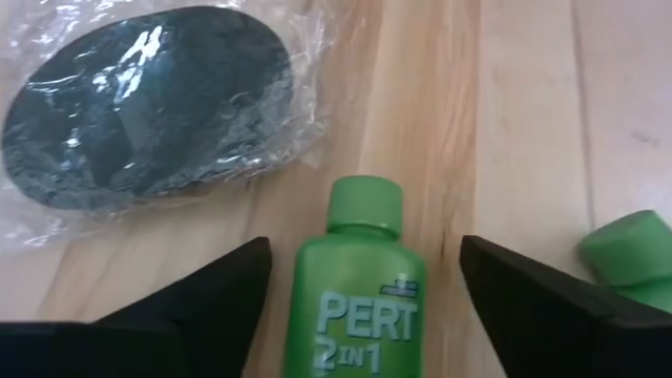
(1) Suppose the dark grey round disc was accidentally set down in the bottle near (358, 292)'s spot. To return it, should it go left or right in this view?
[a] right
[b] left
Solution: [b]
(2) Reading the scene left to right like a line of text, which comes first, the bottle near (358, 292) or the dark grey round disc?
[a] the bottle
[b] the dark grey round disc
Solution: [b]
